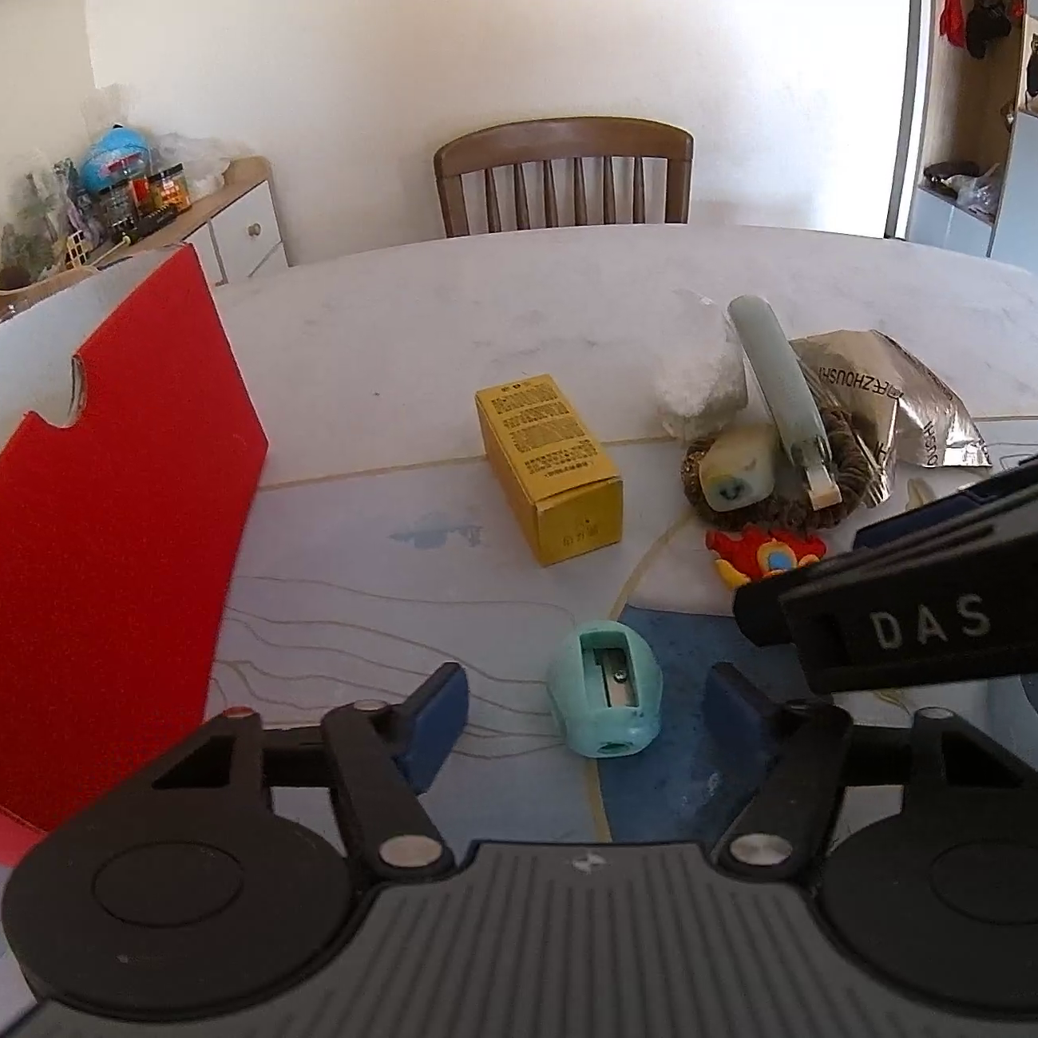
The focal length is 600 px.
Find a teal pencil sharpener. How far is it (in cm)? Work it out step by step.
Position in the image: (606, 703)
Edge pixels: (589, 623), (625, 756)
Size in pixels = sqrt((625 - 589)^2 + (756 - 623)^2) = 138 px
Physical size ≈ 3.6 cm
Distance from the camera = focal length * physical size / size in pixels = 600 * 3.6 / 138 = 15.7 cm
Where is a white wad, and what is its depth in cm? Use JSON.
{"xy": [702, 375], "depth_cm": 23.5}
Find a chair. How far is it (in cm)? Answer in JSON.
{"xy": [563, 140], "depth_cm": 86.8}
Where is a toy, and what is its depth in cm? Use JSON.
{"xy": [762, 559], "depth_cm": 18.4}
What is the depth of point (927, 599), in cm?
7.6
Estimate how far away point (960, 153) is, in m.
2.103
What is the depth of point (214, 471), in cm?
19.7
